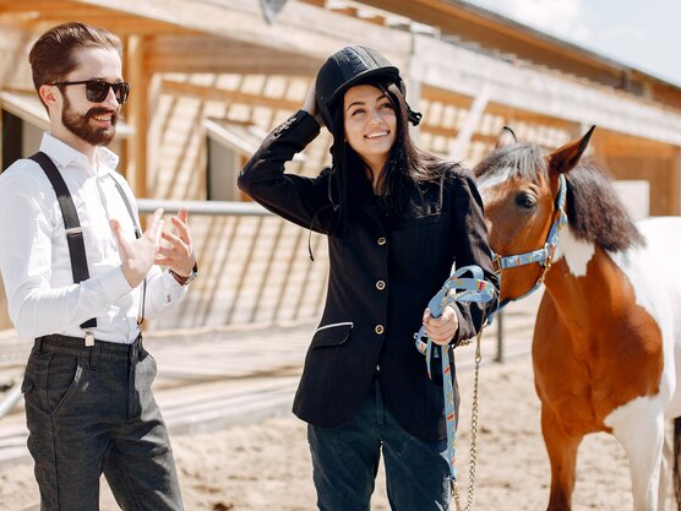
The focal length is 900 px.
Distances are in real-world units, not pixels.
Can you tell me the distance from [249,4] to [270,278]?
481 centimetres

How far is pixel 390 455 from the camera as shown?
1956 millimetres

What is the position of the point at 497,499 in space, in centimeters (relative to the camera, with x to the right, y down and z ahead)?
(74, 114, 419)

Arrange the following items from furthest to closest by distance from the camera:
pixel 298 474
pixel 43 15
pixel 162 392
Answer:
pixel 43 15, pixel 162 392, pixel 298 474

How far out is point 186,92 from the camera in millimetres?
9012

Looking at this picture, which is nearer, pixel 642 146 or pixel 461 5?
pixel 461 5

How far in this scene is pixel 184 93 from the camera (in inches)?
354

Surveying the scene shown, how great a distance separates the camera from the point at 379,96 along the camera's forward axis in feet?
6.43

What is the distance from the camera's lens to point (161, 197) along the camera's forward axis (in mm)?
8794

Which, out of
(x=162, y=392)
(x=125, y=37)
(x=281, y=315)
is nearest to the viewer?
(x=162, y=392)

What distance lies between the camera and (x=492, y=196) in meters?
2.64

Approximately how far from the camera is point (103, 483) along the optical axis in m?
4.06

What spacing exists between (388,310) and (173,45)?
22.4ft

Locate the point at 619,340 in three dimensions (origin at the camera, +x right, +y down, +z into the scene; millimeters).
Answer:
(937, 284, 3009)

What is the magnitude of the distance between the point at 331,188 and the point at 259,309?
26.4 ft

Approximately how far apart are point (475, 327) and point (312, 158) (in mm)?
8885

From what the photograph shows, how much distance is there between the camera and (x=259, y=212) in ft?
16.7

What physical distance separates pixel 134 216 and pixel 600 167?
172 cm

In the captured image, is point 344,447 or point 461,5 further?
point 461,5

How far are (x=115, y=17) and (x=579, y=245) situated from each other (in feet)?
15.7

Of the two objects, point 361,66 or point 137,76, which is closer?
point 361,66

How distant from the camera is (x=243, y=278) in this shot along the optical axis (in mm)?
9823

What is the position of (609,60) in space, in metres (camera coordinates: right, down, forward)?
(5.09, -3.68, 16.94)
